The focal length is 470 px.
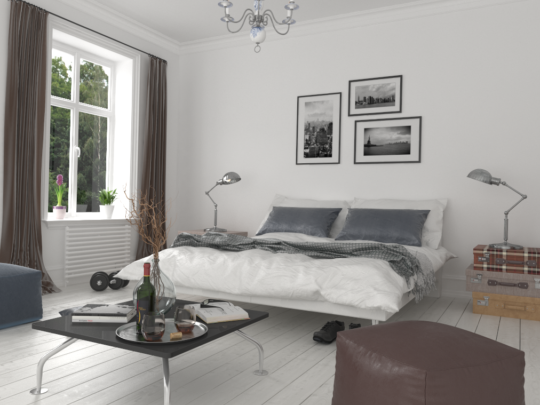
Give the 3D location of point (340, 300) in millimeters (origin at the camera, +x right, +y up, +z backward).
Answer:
(419, -586, -2824)

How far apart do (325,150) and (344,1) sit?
1.59 meters

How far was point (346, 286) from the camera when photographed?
9.43ft

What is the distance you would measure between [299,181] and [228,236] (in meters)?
1.78

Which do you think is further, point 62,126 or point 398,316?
point 62,126

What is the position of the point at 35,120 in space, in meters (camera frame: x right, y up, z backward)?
(-2.24, 0.79, -4.53)

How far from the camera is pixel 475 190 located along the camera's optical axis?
15.4ft

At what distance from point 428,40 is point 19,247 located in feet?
14.8

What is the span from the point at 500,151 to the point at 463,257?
110cm

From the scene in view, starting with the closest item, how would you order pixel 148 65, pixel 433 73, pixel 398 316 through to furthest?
1. pixel 398 316
2. pixel 433 73
3. pixel 148 65

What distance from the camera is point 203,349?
286cm

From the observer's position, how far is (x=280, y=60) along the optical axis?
5728 mm

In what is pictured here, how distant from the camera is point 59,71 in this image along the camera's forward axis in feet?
17.1

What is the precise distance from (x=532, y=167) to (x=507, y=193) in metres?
0.32

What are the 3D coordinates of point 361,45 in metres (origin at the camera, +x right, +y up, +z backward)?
(1.02, 1.75, -5.26)

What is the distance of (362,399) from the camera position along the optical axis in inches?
67.1

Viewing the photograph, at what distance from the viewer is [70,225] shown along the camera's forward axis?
16.1 ft

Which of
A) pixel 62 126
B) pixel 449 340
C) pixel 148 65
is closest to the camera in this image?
pixel 449 340

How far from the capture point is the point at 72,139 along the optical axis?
5.36 metres

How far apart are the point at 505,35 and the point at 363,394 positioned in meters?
4.18

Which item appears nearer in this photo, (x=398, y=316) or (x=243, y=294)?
(x=243, y=294)

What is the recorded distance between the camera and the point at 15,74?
170 inches

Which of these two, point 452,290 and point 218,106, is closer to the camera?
point 452,290
